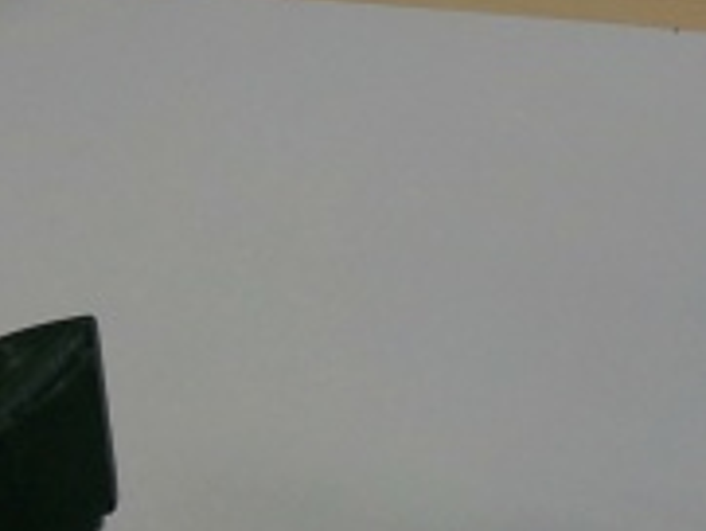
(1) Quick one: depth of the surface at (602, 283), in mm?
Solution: 264
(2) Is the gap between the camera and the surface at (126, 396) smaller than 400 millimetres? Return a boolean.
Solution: true
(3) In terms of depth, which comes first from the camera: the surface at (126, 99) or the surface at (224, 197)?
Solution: surface at (224, 197)
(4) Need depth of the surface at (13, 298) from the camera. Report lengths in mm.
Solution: 298
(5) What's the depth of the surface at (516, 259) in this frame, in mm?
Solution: 277
